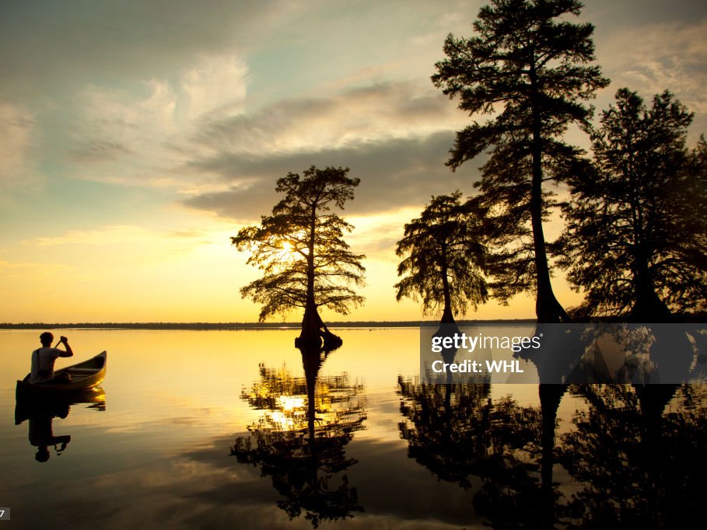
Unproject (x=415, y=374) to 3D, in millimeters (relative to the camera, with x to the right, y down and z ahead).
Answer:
(3061, 5401, 24405)

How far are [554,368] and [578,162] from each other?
32.4 feet

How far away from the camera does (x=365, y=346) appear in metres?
48.8

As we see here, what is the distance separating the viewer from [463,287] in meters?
48.1

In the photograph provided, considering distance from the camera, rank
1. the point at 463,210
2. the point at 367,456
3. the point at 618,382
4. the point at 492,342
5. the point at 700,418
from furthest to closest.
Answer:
the point at 492,342, the point at 463,210, the point at 618,382, the point at 700,418, the point at 367,456

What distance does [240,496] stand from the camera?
7.08 m

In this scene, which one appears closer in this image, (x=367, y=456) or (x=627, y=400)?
(x=367, y=456)

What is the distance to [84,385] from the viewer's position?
18.4 m

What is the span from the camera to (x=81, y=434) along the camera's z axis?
1169 centimetres

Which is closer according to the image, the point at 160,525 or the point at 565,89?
the point at 160,525

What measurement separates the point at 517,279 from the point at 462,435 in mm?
15694

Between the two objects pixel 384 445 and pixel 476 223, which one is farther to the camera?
pixel 476 223

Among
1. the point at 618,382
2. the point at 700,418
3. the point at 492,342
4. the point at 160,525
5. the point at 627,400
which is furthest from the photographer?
the point at 492,342

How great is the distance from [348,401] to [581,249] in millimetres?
14632

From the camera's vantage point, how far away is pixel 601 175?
24273 millimetres

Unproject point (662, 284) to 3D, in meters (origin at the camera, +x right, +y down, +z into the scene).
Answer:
(14.38, 0.93, 23.31)

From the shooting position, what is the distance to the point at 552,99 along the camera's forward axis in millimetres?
23587

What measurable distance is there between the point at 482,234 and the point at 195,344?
42921mm

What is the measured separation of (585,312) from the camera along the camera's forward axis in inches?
942

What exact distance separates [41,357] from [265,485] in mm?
12547

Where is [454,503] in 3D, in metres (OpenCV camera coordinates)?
(1.37, 3.25, 6.72)

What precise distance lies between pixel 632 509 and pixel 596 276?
748 inches

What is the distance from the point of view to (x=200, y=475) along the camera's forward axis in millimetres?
8129
